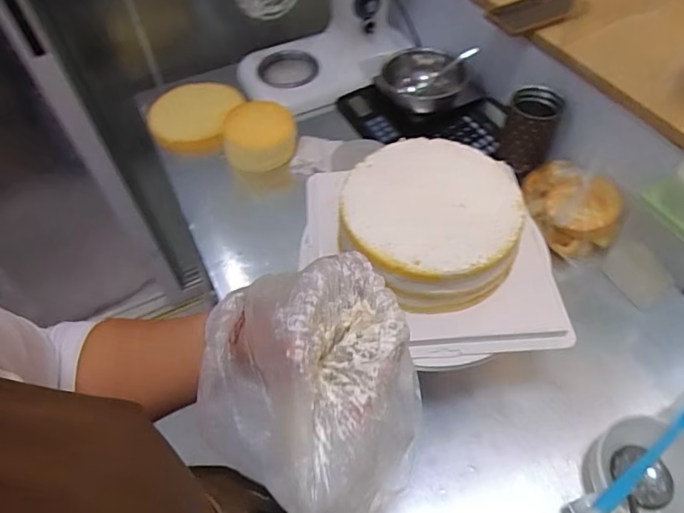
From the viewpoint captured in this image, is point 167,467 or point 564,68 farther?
point 564,68

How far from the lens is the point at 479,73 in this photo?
2.965 feet

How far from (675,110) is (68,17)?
48.87 inches

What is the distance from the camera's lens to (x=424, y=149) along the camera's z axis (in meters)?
0.56

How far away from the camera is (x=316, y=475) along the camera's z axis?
0.26m

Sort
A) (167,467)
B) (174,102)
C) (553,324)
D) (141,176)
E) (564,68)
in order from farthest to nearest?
1. (141,176)
2. (174,102)
3. (564,68)
4. (553,324)
5. (167,467)

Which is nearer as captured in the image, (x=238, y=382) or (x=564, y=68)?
(x=238, y=382)

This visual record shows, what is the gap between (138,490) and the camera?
258 mm

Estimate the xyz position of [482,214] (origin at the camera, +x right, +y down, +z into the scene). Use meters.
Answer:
(0.142, -0.042, 0.497)

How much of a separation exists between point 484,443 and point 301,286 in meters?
0.41

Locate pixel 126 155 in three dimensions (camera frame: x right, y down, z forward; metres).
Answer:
(-0.642, -0.302, 1.464)

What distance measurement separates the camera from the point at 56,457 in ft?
0.74

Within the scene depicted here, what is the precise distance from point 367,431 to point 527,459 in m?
0.40

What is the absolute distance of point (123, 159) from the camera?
1471mm

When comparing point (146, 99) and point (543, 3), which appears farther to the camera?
point (146, 99)

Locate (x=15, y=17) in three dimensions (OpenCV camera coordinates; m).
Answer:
(-0.660, -0.483, 0.992)

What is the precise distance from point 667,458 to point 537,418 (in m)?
0.14

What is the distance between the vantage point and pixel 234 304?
315 millimetres

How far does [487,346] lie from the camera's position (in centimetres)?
51.1

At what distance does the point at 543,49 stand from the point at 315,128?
460 mm

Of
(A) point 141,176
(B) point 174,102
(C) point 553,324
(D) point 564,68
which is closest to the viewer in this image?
(C) point 553,324

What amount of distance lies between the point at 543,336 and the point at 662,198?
25.5cm

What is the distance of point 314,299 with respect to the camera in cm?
27.1
